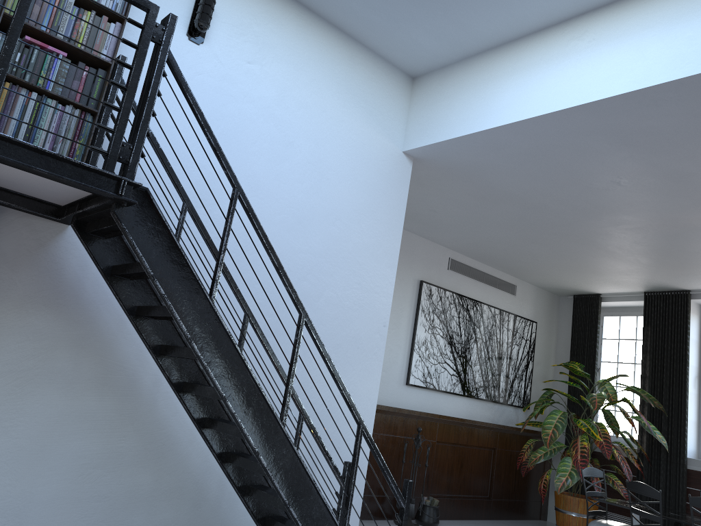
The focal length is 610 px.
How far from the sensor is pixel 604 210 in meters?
5.68

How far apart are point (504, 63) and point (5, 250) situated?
353cm

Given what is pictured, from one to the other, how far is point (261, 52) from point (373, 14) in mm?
911

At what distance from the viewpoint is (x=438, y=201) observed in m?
6.19

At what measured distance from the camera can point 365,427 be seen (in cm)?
348

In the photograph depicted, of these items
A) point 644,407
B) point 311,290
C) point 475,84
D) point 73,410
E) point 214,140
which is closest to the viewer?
point 214,140

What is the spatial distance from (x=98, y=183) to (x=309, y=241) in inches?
79.7

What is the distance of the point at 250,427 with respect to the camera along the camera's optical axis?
3004 millimetres

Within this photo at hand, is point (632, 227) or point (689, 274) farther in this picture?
point (689, 274)

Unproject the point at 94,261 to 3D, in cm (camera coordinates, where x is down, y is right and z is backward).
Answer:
(12, -132, -312)

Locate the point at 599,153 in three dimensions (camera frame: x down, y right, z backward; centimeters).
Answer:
(-64, 187, -455)

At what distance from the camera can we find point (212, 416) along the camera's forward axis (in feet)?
11.4

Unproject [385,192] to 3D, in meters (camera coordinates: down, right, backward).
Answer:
(-0.38, 0.29, -4.97)

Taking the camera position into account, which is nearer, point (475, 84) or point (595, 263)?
point (475, 84)

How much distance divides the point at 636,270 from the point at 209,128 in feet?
20.5

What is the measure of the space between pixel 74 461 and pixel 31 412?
356mm

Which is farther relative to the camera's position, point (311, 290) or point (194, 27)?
point (311, 290)

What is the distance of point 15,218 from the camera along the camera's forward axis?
316cm

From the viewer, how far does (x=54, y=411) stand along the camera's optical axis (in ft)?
10.5

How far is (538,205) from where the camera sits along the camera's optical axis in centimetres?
585

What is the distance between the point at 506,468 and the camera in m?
8.29

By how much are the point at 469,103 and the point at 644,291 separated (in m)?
5.18

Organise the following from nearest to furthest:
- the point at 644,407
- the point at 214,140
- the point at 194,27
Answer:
the point at 214,140
the point at 194,27
the point at 644,407
